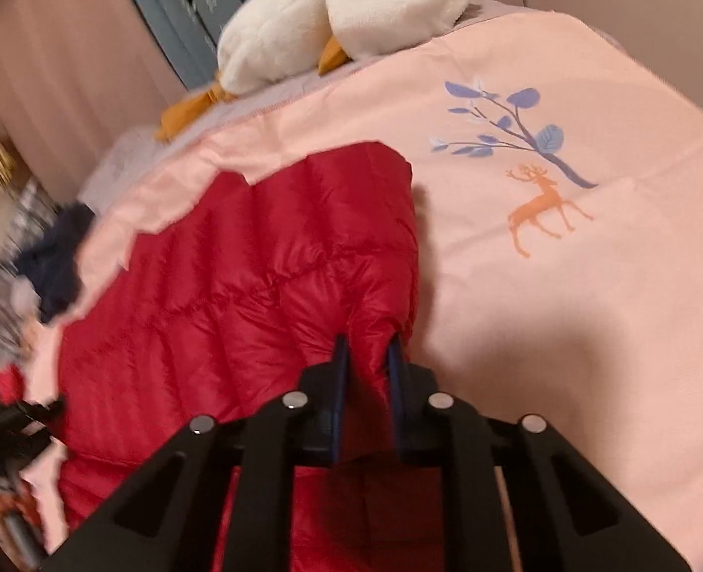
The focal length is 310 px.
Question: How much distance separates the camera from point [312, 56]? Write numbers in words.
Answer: Forty-two centimetres.

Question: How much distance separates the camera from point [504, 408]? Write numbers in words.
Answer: Twelve centimetres.

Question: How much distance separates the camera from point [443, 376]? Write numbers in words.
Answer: Fourteen centimetres.

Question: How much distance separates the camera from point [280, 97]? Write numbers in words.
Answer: Thirty-eight centimetres.

